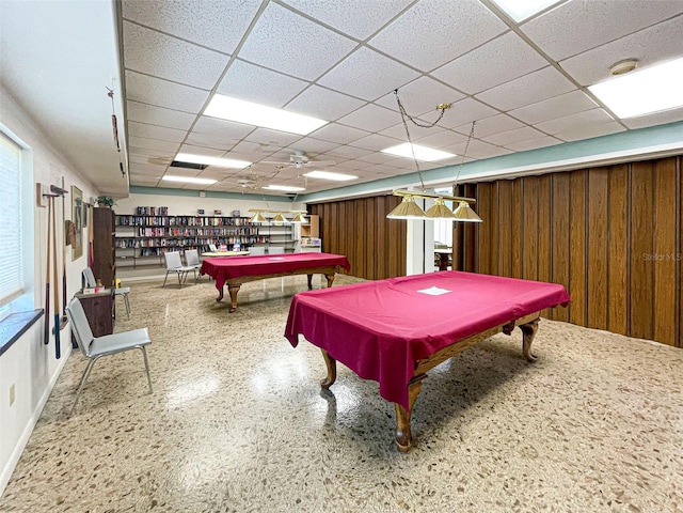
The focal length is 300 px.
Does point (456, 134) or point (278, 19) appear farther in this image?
point (456, 134)

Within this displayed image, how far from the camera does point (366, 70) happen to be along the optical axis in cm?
225

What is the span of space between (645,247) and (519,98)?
2.74 metres

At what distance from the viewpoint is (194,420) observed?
2.18 meters

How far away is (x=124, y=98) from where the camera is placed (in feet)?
8.59

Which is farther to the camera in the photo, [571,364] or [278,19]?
[571,364]

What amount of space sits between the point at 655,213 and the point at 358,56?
410 centimetres

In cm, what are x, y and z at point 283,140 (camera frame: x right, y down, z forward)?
(-76, -152, 393)

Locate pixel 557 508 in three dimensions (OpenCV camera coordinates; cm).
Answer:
(108, 125, 150)

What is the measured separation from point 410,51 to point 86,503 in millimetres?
3183

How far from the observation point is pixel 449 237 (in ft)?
33.9

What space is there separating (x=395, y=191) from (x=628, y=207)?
3.33m

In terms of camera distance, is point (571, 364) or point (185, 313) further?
point (185, 313)

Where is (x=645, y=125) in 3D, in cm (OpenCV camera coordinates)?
(333, -143, 329)

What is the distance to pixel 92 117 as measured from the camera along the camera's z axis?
225cm

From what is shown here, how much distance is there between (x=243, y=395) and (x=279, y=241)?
8150 millimetres

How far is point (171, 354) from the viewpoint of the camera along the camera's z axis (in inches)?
130

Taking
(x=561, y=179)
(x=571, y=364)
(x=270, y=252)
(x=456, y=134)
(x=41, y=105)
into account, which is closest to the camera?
(x=41, y=105)

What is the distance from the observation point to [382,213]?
7691mm

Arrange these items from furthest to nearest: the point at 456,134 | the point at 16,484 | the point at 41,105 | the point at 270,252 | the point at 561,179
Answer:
1. the point at 270,252
2. the point at 561,179
3. the point at 456,134
4. the point at 41,105
5. the point at 16,484

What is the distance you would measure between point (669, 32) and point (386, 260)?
608cm

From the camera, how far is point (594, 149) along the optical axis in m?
3.75

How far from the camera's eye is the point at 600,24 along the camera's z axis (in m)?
1.74
